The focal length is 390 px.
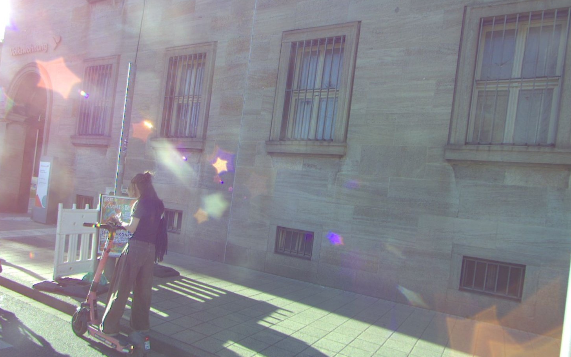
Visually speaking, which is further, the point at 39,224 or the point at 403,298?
the point at 39,224

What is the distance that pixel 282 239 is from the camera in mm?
7959

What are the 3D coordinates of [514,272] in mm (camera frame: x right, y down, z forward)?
(3443, 1384, 6006)

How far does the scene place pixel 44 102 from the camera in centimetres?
1442

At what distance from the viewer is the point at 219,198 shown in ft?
27.8

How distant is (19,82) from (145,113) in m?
6.56

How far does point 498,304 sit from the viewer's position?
585 cm

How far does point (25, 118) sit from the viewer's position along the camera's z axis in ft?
44.5

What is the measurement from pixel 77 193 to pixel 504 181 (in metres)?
10.5

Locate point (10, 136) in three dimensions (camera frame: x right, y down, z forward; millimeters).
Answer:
(-9777, -1455, 13244)

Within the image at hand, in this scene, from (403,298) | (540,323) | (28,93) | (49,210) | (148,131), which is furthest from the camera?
(28,93)

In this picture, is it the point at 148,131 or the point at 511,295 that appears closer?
the point at 511,295

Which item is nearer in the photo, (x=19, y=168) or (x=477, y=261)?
(x=477, y=261)

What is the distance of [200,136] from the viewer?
29.1 feet

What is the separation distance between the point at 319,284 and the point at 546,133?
14.0ft

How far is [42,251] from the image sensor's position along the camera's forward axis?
24.7ft

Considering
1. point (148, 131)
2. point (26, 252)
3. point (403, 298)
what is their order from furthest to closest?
point (148, 131) > point (26, 252) > point (403, 298)

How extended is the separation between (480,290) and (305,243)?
3.07m

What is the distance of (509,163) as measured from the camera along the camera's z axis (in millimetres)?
6018

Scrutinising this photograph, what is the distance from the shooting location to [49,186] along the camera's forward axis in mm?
10860

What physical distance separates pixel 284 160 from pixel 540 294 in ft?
15.3

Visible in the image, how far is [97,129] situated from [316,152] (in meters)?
7.22

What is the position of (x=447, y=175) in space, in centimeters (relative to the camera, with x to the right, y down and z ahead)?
(259, -3, 644)
